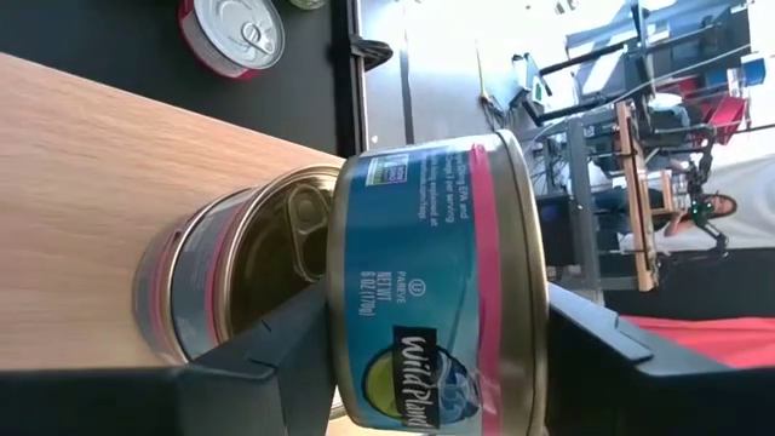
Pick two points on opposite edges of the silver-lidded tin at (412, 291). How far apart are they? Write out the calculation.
Real span: about 4.5 cm
Edge pixels: (330, 299), (546, 280)
Span in the image = sqrt((546 - 330)^2 + (299 - 280)^2) = 217 px
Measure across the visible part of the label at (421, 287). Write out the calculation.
Real span: about 3.2 cm
Edge pixels: (345, 287), (499, 287)
Span in the image = 499 - 345 = 154 px
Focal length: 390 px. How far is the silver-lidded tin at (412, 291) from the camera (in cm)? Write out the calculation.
Depth = focal length * real span / span in the image = 390 * 4.5 / 217 = 8.1 cm
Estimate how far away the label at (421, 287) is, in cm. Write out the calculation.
Depth = focal length * real span / span in the image = 390 * 3.2 / 154 = 8.1 cm
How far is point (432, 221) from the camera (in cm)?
8.4
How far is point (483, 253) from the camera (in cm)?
8.0
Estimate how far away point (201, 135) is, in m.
0.19
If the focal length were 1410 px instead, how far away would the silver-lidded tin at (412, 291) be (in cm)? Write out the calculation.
Depth = focal length * real span / span in the image = 1410 * 4.5 / 217 = 29.2 cm
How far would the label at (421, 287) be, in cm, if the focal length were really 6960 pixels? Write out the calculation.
Depth = focal length * real span / span in the image = 6960 * 3.2 / 154 = 144.6 cm
